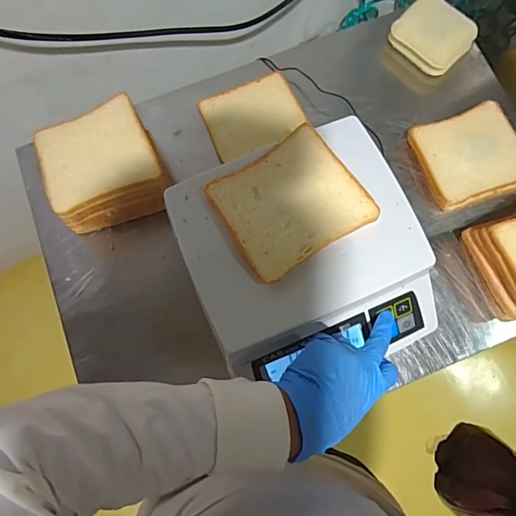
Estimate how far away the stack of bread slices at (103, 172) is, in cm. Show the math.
Opposite edges: (76, 118), (124, 222)
Real size ~ 15.1 cm
Size in pixels = sqrt((124 - 76)**2 + (222 - 118)**2) = 115 px
Focal length ~ 420 px
Distance = focal length * real size / size in pixels = 420 * 15.1 / 115 = 55.1 cm
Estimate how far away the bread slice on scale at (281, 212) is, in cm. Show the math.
Opposite edges: (236, 244), (351, 173)
Real size ~ 13.7 cm
Size in pixels = sqrt((351 - 236)**2 + (244 - 173)**2) = 135 px
Distance = focal length * real size / size in pixels = 420 * 13.7 / 135 = 42.6 cm
